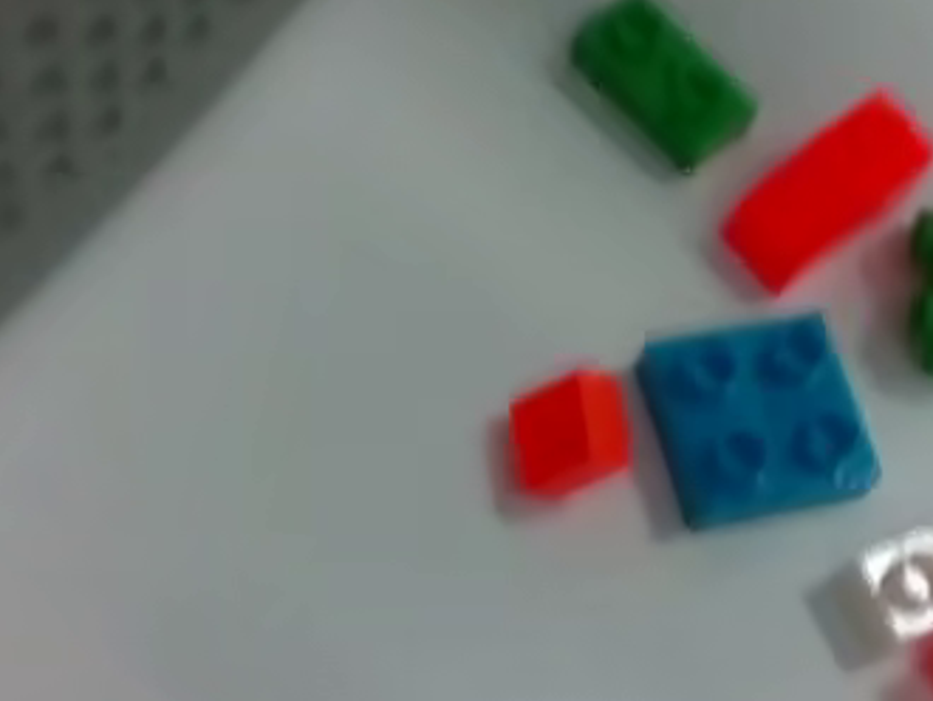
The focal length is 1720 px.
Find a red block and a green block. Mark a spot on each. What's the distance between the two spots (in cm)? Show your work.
Red block: pixel (863, 162), depth: about 28.5 cm
Green block: pixel (637, 57), depth: about 29.5 cm
Difference across the image: about 4.2 cm
Depth difference = 29.5 - 28.5 = 1.0 cm
Total distance = sqrt(difference across the image^2 + depth difference^2) = sqrt(4.2^2 + 1.0^2) = 4.3 cm
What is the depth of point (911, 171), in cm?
28.7
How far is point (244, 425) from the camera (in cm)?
26.7
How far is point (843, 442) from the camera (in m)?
0.273
